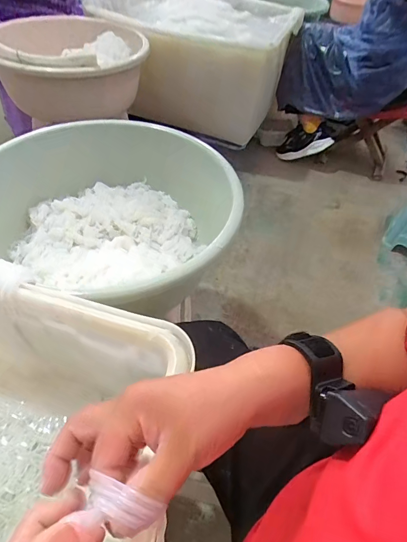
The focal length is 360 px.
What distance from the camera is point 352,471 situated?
202 millimetres

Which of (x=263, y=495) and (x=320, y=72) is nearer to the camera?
(x=263, y=495)

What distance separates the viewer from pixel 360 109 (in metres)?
1.266

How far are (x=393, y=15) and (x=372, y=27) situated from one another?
64 millimetres

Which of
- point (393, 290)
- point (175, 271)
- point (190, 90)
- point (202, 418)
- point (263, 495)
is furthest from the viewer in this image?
point (190, 90)

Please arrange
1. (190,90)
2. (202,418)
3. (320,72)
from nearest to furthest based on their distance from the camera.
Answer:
(202,418) < (320,72) < (190,90)

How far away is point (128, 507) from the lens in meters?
0.180

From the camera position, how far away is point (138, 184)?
32.95 inches

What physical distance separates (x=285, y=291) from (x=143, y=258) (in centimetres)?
59.9

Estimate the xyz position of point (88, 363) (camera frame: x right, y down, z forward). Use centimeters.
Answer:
(-16.4, 13.2, 49.6)

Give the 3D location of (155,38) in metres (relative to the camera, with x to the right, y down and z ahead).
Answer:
(-0.152, -0.725, 1.176)

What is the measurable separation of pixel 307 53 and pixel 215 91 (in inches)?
13.05

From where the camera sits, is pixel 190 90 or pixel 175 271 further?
pixel 190 90

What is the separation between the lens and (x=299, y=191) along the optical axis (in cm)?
139.2

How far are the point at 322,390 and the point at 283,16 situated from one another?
1241 millimetres

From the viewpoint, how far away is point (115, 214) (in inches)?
29.34

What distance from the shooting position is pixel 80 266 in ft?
2.080

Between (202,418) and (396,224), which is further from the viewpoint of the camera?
(396,224)

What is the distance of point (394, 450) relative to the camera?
19.0cm

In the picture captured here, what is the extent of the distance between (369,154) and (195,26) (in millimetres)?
817

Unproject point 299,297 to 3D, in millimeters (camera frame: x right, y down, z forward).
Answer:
(296, 84, 1102)

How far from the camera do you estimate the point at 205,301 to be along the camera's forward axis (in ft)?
3.364

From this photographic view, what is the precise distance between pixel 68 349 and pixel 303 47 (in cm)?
121.0
